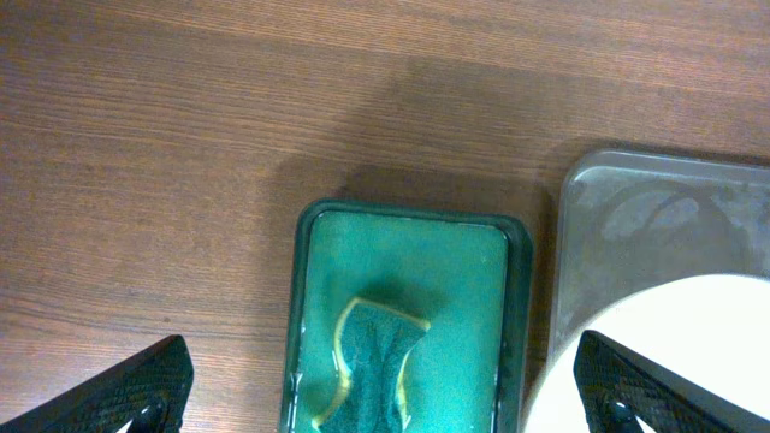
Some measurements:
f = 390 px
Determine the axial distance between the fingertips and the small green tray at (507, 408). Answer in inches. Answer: Still 5.9 inches.
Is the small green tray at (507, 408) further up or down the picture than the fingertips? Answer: The small green tray at (507, 408) is further down in the picture.
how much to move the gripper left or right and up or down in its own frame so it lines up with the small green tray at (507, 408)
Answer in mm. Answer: It's 101 millimetres to the right and 212 millimetres down.
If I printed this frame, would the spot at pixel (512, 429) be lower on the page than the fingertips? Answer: Yes.
